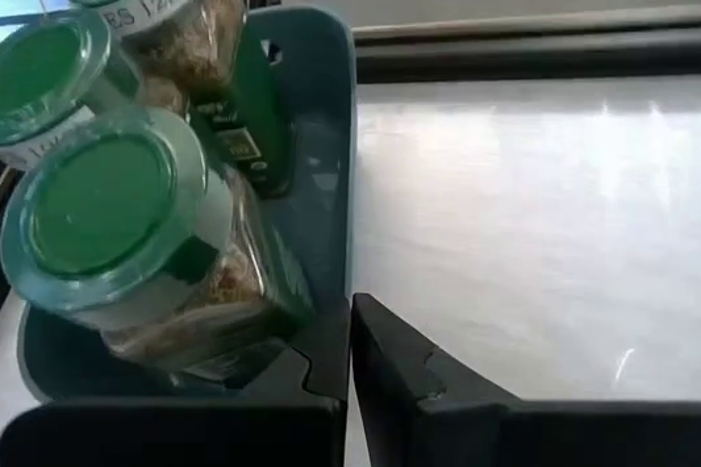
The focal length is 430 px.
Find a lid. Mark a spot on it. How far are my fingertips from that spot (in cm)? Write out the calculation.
Where the fingertips would meet: pixel (352, 315), depth ≈ 11.0 cm
Lid: pixel (119, 216), depth ≈ 8.1 cm
Ahead = object depth - fingertip depth = 8.1 - 11.0 = -2.9 cm
Right of the fingertips ≈ -4.7 cm
Down from the fingertips ≈ -2.4 cm
Distance = √(ahead² + right² + down²) = √((-2.9)² + (-4.7)² + (-2.4)²) = 6.0 cm
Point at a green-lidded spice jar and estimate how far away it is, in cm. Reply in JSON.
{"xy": [145, 254], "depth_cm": 7.8}
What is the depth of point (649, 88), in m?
0.182
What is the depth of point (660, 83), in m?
0.182
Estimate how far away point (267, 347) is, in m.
0.121
